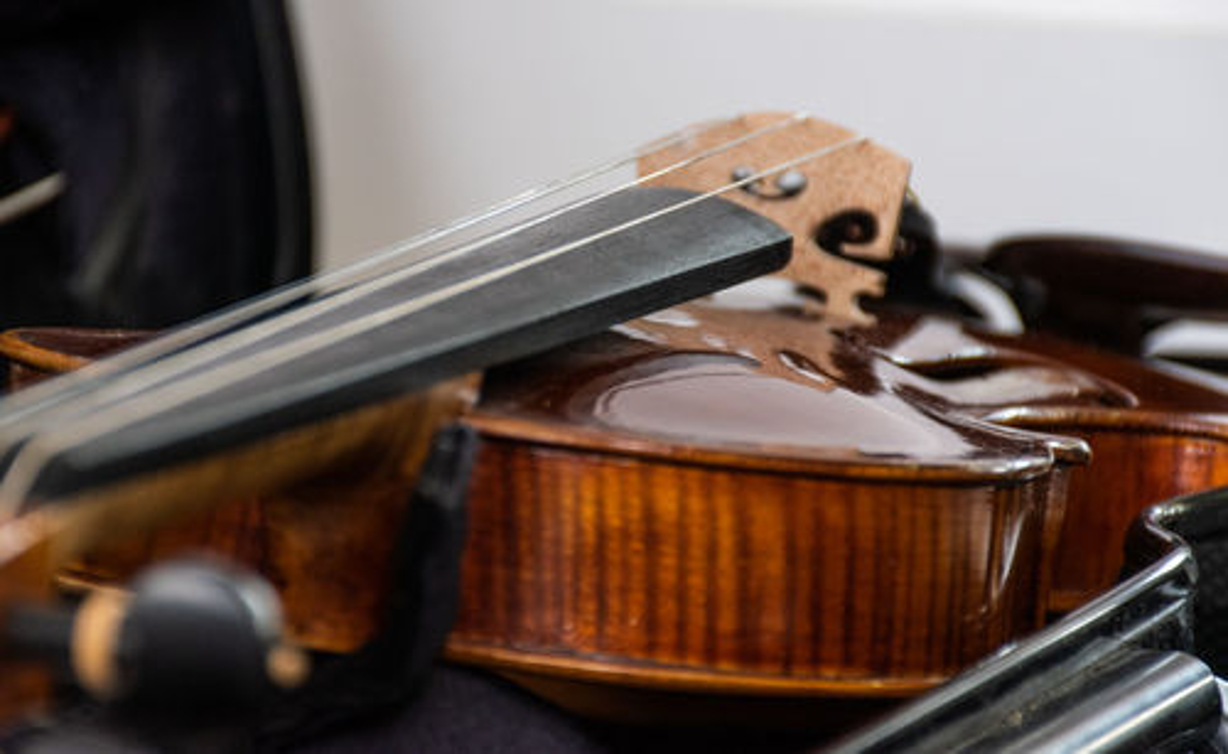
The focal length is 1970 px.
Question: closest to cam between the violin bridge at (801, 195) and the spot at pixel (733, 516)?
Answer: It looks like the spot at pixel (733, 516) is nearer.

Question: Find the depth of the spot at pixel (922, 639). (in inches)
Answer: About 8.5 in.

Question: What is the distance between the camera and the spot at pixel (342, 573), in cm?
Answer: Its depth is about 20.3 cm.

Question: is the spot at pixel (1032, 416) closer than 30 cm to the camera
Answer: yes

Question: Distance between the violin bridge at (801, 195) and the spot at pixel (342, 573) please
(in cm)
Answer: My estimate is 10.8 cm.

